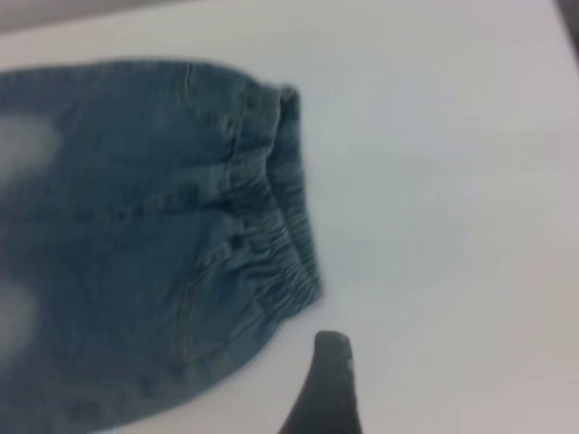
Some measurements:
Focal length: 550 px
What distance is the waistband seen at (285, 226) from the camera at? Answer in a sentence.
The camera is separated from the waistband seen at (285, 226) by 46.6 cm.

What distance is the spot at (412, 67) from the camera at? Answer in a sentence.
The camera is separated from the spot at (412, 67) by 52.4 cm.

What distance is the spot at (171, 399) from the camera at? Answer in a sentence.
The camera is separated from the spot at (171, 399) by 42.3 cm.

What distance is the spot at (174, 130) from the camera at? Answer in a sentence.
The camera is separated from the spot at (174, 130) by 54.3 cm.

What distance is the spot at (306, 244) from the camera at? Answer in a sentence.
The camera is separated from the spot at (306, 244) by 45.8 cm.

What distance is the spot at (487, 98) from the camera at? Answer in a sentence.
The camera is separated from the spot at (487, 98) by 49.0 cm.

